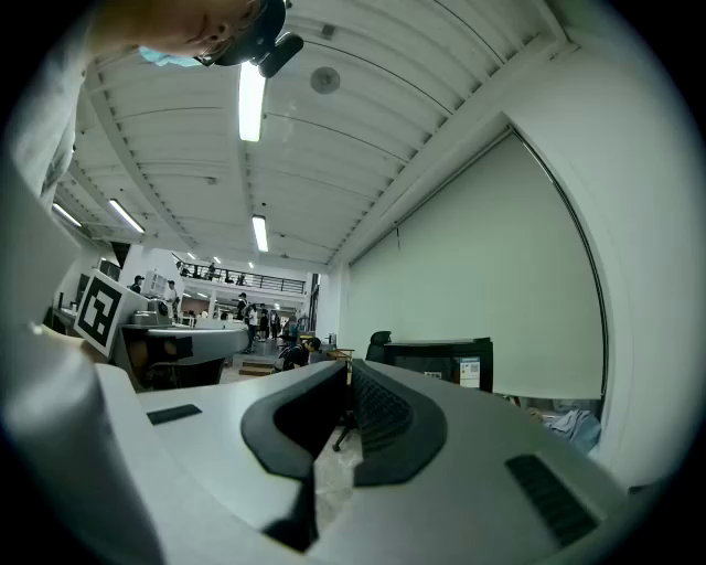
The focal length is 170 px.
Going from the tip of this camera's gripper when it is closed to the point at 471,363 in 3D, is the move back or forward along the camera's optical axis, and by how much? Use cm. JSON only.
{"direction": "forward", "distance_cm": 34.2}

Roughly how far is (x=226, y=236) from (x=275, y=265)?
1.361m

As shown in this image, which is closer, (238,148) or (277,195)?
(238,148)

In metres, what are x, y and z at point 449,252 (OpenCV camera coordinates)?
(0.913, -0.251, 1.440)

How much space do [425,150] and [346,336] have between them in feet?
11.107

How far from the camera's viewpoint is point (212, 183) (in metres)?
1.809

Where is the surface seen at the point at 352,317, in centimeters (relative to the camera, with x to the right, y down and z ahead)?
(-1.5, 78.9, 334.3)

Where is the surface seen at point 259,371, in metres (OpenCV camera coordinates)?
(-2.037, 2.025, 3.082)

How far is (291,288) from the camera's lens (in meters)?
4.982

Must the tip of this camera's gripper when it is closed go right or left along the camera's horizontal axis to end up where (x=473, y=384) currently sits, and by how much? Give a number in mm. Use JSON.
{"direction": "right", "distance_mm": 405}

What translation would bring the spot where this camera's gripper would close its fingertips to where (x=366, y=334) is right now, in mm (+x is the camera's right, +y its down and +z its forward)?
(235, 888, 2586)

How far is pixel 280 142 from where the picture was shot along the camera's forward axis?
144.7 cm

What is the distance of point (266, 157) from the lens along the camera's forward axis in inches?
62.82

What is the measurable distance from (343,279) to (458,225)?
2673 millimetres

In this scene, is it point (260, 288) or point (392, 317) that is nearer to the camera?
point (392, 317)

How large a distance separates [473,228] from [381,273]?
1.515 metres

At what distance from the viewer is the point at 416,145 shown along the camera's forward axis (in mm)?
1452

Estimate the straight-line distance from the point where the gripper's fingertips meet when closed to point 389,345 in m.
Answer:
0.555

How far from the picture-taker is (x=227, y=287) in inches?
186.48

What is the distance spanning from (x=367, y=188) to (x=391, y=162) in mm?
490

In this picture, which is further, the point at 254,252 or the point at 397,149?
the point at 254,252

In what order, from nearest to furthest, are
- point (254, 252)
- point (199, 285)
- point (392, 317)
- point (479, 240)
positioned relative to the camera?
point (479, 240), point (392, 317), point (254, 252), point (199, 285)

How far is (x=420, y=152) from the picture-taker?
1495mm

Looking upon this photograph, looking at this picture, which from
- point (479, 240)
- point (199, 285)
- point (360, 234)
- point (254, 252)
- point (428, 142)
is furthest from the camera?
point (199, 285)

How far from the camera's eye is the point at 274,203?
238.4cm

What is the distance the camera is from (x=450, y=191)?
145.0cm

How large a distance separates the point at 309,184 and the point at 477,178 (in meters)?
1.978
